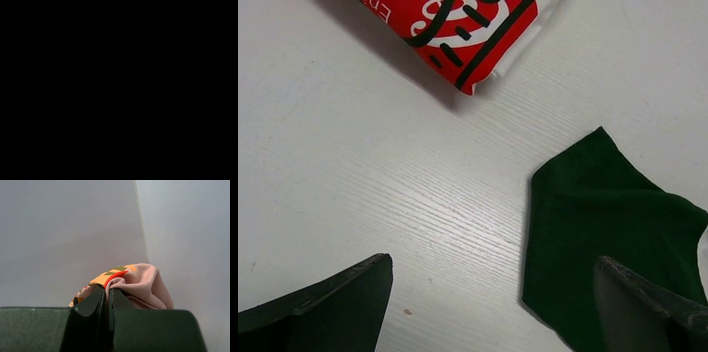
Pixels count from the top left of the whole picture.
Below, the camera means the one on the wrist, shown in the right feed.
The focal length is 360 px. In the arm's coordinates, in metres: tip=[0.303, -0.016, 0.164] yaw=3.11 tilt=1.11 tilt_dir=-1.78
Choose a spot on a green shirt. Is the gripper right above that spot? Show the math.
Green shirt: pixel (607, 229)
Spot straight below the gripper: (436, 278)
Gap right in the picture ≈ 0.156 m
Gap up in the picture ≈ 0.048 m
Picture right, in the arm's axes = (cos(yaw), sin(yaw)) = (cos(3.11), sin(3.11)) = (-1.000, 0.032)
Picture up, in the arm's axes = (-sin(yaw), cos(yaw)) = (-0.032, -1.000)
Move = gap right × picture right + gap up × picture up = 0.156 × (-1.000, 0.032) + 0.048 × (-0.032, -1.000) = (-0.158, -0.043) m
New position = tip + move = (0.303, -0.016) + (-0.158, -0.043) = (0.145, -0.059) m
Length of the move = √((-0.158)² + (-0.043)²) = 0.164 m
Lined up (within 0.02 m)? 0.164 ≥ 0.02, so no
